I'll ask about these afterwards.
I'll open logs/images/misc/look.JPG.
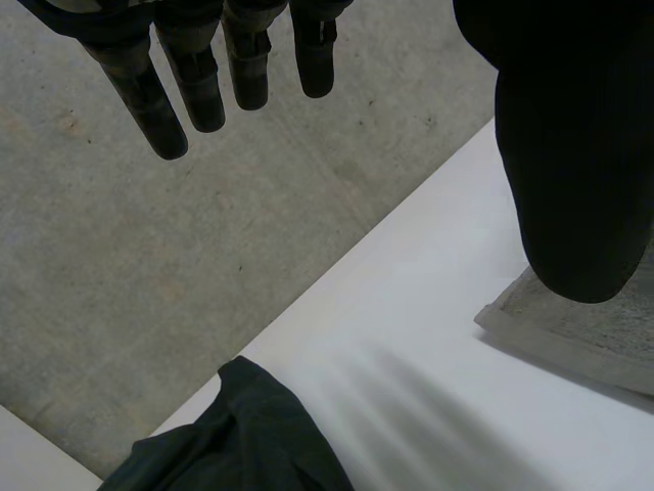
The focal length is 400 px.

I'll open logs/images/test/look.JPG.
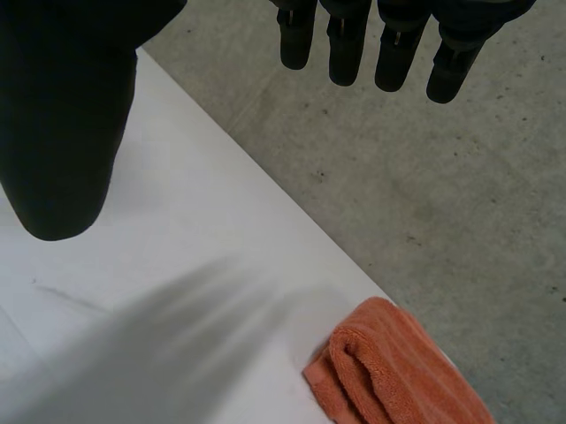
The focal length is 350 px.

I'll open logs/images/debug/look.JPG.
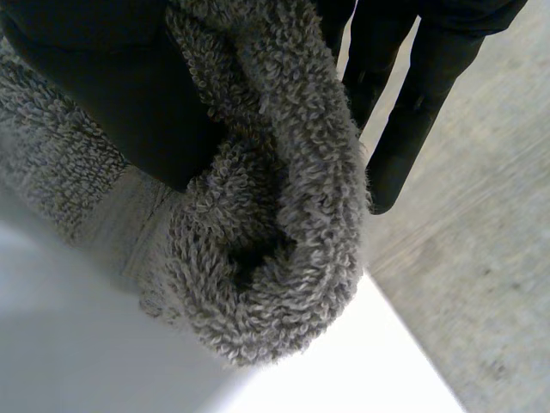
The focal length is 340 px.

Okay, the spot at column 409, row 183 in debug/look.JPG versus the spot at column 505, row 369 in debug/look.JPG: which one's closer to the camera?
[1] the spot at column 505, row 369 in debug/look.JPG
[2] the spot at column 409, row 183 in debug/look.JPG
1
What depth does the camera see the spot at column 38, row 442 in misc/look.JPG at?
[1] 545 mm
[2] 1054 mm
1
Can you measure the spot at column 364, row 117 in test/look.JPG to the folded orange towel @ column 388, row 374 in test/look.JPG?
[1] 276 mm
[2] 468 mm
2
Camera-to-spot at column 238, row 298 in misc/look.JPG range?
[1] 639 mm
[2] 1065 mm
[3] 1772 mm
1
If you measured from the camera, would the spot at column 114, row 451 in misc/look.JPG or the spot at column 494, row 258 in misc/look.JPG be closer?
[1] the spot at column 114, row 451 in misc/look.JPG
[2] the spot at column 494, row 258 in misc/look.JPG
2
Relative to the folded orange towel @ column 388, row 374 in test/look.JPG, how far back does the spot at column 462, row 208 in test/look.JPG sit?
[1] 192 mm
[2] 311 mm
2
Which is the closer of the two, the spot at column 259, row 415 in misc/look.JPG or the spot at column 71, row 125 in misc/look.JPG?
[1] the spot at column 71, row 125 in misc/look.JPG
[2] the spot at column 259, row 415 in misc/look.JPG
2
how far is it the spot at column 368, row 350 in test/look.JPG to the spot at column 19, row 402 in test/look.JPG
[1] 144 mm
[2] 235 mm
2
